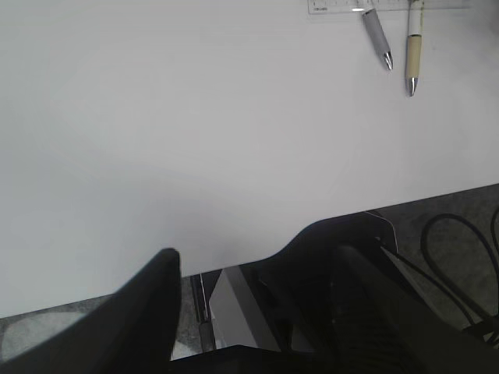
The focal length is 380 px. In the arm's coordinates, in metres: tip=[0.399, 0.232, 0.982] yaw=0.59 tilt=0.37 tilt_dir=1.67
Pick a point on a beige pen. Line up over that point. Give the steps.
Beige pen: at (415, 37)
Going straight down, the gripper lands at: (208, 200)
Gap right in the picture ≈ 0.186 m
Gap up in the picture ≈ 0.149 m
Picture right, in the arm's axes = (cos(yaw), sin(yaw)) = (cos(0.59), sin(0.59)) = (0.831, 0.556)
Picture up, in the arm's axes = (-sin(yaw), cos(yaw)) = (-0.556, 0.831)
Move = gap right · picture right + gap up · picture up = 0.186 · (0.831, 0.556) + 0.149 · (-0.556, 0.831) = (0.072, 0.227) m
New position = tip + move = (0.399, 0.232) + (0.072, 0.227) = (0.471, 0.459) m
Length of the move = √(0.072² + 0.227²) = 0.238 m
Lined up already (within 0.02 m)? 0.238 ≥ 0.02, so no
